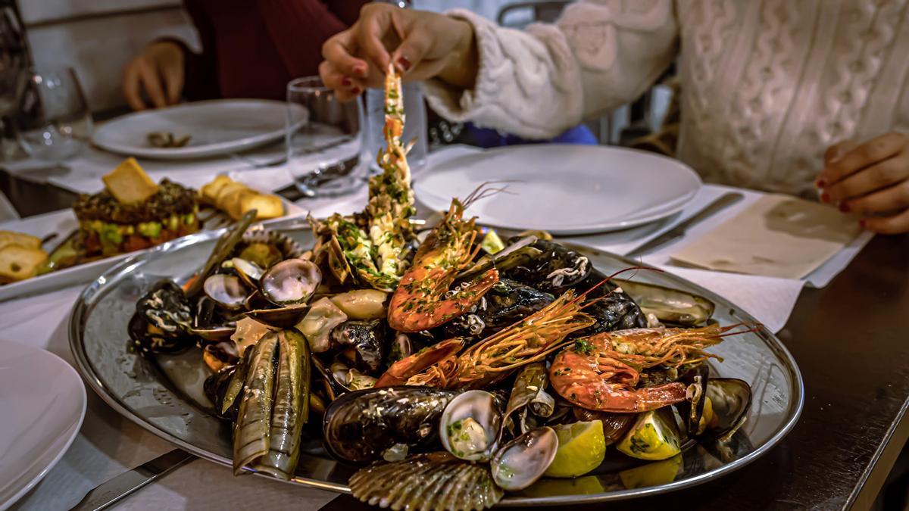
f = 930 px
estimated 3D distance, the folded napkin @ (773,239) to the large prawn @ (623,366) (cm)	38.3
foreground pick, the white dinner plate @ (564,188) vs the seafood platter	seafood platter
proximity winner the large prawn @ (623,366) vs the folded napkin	large prawn
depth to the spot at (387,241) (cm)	65.4
